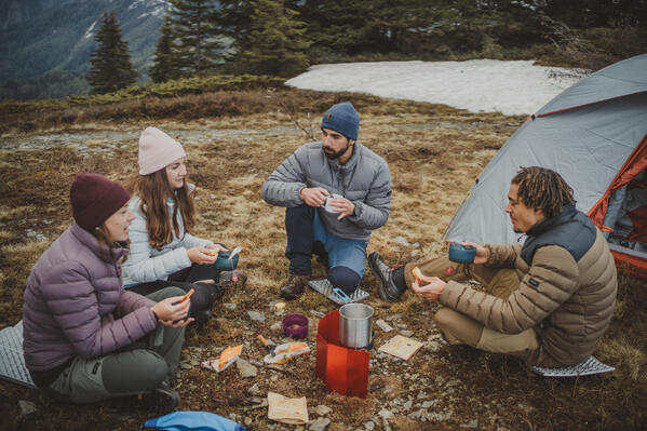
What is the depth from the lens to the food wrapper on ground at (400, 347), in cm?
307.4
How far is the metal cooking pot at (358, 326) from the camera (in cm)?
272.3
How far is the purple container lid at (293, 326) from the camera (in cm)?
320.3
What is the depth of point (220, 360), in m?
2.797
